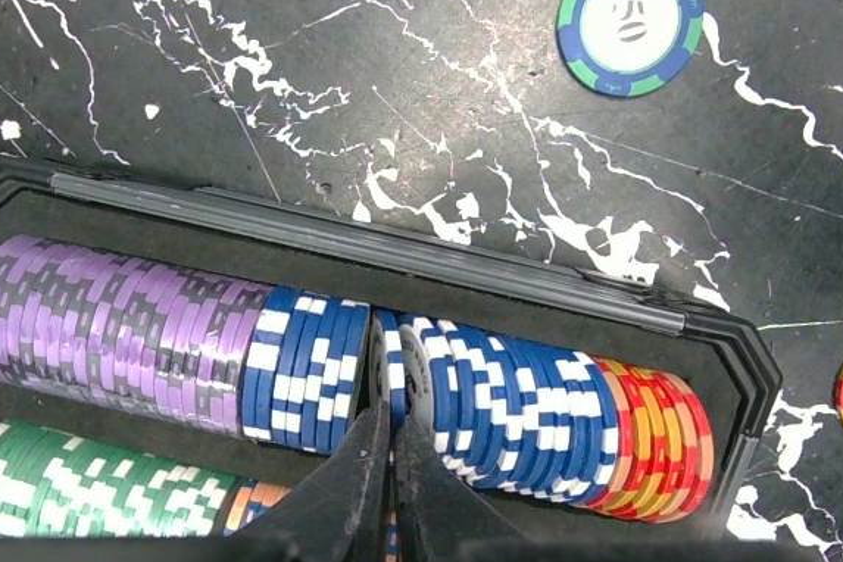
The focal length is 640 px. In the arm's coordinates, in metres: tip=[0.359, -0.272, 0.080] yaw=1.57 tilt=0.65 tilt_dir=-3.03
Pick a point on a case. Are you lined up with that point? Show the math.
Case: pixel (206, 228)
Where the gripper would land if it went straight down: (409, 356)
Error right in the picture ~ -0.046 m
Error up in the picture ~ 0.044 m
Picture right, in the arm's axes = (cos(yaw), sin(yaw)) = (cos(1.57), sin(1.57)) = (0.001, 1.000)
Picture up, in the arm's axes = (-sin(yaw), cos(yaw)) = (-1.000, 0.001)
Move = error right * picture right + error up * picture up = -0.046 * (0.001, 1.000) + 0.044 * (-1.000, 0.001) = (-0.044, -0.046) m
Goal = tip + move = (0.359, -0.272) + (-0.044, -0.046) = (0.315, -0.318) m
Length of the move = sqrt((-0.044)**2 + (-0.046)**2) = 0.064 m
Lined up (within 0.02 m)? 0.064 >= 0.02, so no
